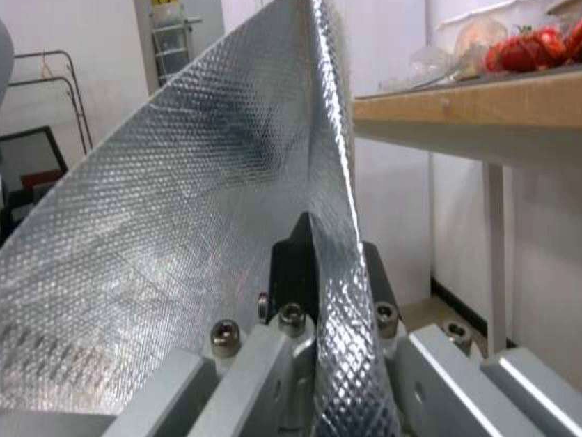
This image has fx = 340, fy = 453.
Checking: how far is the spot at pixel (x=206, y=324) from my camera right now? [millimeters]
About 171 millimetres from the camera.
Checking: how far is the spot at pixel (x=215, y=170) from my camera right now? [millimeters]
About 163 millimetres from the camera.
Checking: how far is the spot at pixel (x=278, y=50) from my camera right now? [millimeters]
About 149 millimetres from the camera.
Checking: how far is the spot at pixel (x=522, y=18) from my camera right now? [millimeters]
About 579 millimetres from the camera.
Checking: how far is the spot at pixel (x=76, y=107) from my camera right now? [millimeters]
About 2813 millimetres from the camera.
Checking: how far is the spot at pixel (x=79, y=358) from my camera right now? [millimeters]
About 150 millimetres from the camera.
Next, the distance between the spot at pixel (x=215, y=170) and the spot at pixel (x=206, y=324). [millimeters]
About 58 millimetres.
